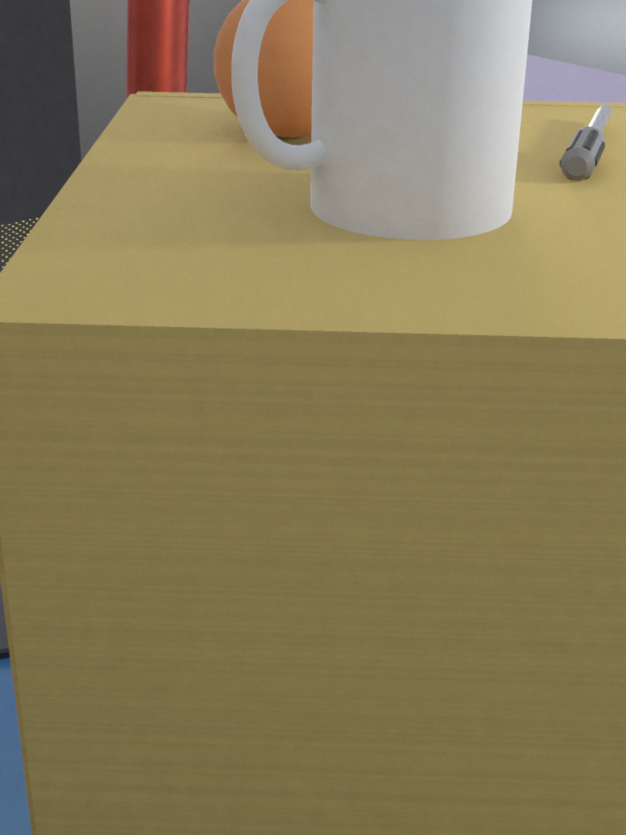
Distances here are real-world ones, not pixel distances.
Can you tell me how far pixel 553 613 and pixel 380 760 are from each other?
0.095 m

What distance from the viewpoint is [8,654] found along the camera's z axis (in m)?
0.847

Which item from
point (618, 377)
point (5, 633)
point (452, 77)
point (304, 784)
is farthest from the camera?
point (5, 633)

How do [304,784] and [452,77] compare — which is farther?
[304,784]

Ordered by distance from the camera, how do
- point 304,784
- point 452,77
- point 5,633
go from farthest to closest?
point 5,633
point 304,784
point 452,77

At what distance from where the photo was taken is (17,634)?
458mm

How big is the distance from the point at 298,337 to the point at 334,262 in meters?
0.067

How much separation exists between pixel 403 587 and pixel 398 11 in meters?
0.210

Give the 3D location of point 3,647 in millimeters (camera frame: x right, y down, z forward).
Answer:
(-216, 160, 848)

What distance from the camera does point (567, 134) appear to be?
633mm

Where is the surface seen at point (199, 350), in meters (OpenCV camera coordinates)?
(-0.038, -0.022, 0.401)

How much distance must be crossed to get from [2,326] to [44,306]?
19mm

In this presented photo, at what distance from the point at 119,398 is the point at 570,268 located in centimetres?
17.5

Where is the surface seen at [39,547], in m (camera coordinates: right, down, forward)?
(-0.099, 0.047, 0.439)

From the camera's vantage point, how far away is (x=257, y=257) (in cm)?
45.9

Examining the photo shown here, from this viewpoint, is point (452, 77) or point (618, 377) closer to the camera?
point (618, 377)

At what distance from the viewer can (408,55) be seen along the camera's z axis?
44.8 centimetres

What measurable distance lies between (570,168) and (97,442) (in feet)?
0.859

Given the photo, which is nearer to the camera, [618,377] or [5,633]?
[618,377]

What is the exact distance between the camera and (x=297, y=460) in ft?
1.376

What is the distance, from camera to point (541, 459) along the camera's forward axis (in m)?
0.417

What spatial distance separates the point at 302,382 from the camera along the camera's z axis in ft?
1.331

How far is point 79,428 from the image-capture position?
1.366 feet
